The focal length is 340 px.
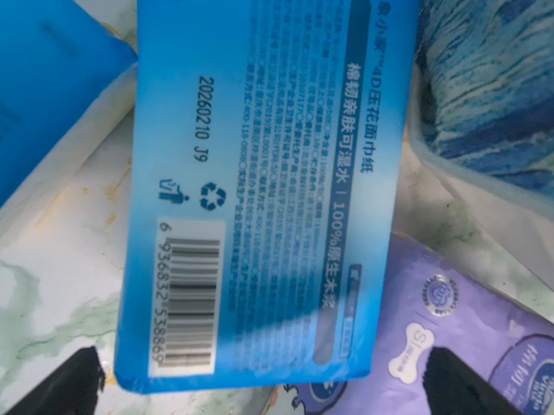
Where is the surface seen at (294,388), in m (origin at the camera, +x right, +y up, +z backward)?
(0.008, -0.081, -0.173)

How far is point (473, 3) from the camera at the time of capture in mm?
112

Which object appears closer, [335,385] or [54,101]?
[54,101]

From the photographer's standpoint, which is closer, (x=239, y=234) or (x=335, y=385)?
(x=239, y=234)

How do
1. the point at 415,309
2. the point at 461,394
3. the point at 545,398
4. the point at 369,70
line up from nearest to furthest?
the point at 461,394 → the point at 369,70 → the point at 415,309 → the point at 545,398

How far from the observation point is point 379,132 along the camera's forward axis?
0.106 m

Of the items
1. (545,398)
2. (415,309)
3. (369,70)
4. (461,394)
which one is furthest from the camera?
(545,398)

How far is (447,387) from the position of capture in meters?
0.086

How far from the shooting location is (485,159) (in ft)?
0.351

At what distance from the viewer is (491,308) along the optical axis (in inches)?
5.87

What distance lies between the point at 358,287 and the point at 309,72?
0.065 meters

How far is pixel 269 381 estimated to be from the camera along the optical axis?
11.3cm

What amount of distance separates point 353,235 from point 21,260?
142 mm

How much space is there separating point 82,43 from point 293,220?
0.072 m

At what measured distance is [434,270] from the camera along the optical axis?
0.457 ft

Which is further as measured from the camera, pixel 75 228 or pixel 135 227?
pixel 75 228

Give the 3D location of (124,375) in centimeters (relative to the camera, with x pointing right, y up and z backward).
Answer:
(-4.4, -4.4, -9.9)

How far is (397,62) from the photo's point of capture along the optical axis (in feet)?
0.339

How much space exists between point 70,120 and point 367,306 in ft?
0.337

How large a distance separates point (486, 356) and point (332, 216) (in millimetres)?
100

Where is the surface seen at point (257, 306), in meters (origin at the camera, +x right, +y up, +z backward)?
(-0.006, -0.027, -0.105)

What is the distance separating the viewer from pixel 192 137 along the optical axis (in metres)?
0.090
